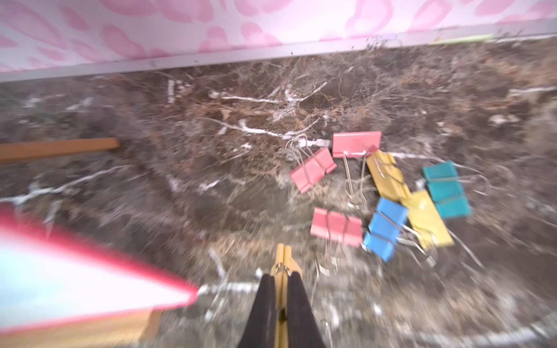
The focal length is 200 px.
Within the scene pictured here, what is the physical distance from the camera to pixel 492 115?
219mm

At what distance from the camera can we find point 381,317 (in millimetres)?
194

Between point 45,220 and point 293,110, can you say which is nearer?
point 293,110

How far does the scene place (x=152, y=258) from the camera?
0.243 meters

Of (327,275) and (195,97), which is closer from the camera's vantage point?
(327,275)

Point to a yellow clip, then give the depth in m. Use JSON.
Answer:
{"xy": [280, 256], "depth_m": 0.099}

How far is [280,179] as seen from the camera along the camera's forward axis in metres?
0.240

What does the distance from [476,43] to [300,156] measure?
0.251 meters

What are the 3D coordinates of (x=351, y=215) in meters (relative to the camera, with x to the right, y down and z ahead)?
(0.084, 0.043, 0.219)

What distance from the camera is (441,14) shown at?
0.833 ft

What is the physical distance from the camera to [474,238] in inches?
7.74

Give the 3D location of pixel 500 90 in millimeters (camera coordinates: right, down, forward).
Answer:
(258, -90, 223)

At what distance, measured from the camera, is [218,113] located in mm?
274

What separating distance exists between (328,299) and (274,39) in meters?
0.334

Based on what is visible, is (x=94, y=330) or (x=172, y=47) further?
(x=172, y=47)

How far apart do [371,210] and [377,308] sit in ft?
0.301

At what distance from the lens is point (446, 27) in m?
0.267

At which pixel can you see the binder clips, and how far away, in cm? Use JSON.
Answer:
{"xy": [335, 226], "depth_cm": 20.4}

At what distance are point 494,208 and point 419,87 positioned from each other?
0.146 meters
